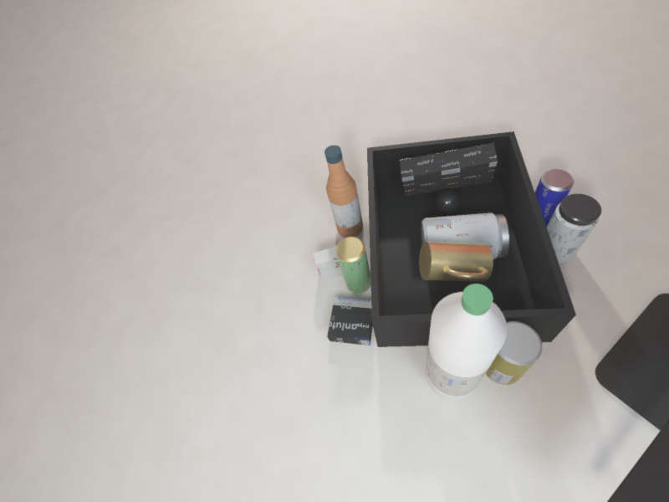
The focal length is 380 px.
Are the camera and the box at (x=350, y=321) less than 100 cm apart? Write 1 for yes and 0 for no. 1
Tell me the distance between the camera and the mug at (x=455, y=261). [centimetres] 63.6 cm
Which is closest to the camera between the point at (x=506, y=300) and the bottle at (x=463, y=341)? the bottle at (x=463, y=341)
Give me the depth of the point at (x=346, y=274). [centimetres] 70.4 cm
